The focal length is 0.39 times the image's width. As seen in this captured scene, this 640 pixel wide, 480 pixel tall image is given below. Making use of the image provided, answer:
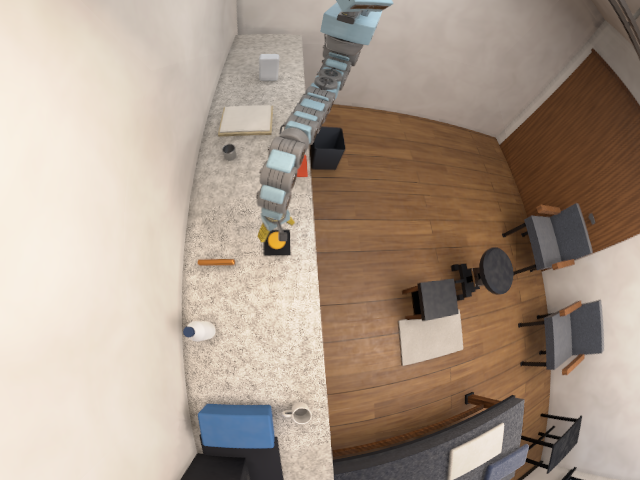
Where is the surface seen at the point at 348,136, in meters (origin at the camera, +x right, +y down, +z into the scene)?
(0.295, -1.070, 2.421)

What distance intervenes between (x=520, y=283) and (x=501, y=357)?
902mm

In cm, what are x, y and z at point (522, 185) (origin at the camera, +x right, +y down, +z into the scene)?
(282.7, -76.1, 262.8)

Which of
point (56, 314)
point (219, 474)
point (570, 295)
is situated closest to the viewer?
point (56, 314)

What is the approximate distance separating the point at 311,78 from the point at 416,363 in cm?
284.7

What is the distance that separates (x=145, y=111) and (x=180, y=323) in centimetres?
76.2

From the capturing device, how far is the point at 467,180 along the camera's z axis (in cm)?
253.6

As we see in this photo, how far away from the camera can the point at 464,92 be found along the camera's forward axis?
2273mm

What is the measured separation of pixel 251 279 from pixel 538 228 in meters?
2.74

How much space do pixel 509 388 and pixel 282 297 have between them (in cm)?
273.2

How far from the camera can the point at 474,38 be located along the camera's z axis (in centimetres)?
154.7

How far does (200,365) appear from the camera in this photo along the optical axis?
80.8 cm

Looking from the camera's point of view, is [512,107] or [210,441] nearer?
[210,441]

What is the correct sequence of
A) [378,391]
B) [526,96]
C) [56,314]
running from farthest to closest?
1. [526,96]
2. [378,391]
3. [56,314]

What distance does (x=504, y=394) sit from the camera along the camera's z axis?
5.843 ft

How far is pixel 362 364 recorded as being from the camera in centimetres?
174.2

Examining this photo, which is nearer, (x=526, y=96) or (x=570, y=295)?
(x=570, y=295)

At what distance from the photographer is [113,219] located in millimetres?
445

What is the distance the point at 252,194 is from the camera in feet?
3.50

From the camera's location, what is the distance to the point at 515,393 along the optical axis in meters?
1.79

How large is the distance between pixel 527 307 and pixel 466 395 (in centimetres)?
132.9

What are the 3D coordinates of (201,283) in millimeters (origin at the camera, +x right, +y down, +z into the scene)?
(-474, 174, 912)

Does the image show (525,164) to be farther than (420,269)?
Yes
